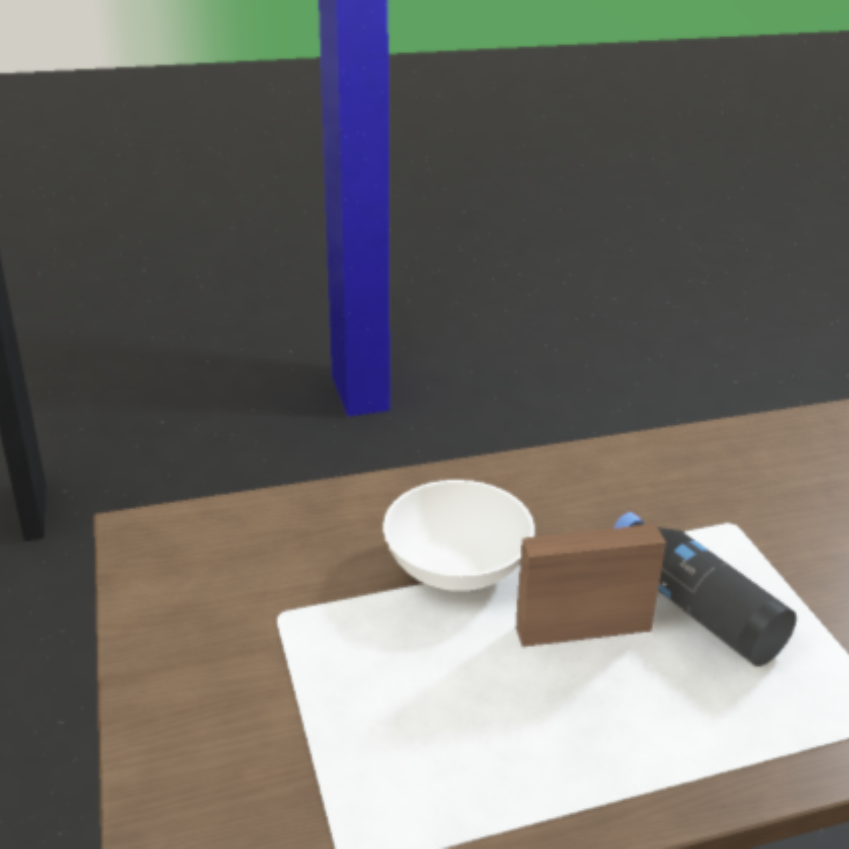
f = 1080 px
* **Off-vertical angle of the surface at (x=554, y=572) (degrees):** 0 degrees
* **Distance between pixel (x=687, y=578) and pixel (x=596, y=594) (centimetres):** 9 centimeters
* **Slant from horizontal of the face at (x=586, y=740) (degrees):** 0 degrees
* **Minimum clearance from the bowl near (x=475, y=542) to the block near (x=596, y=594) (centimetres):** 3 centimeters
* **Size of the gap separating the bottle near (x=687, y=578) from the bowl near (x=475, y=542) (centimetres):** 8 centimeters
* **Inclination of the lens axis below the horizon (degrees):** 34 degrees
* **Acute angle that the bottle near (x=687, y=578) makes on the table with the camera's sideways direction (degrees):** 55 degrees
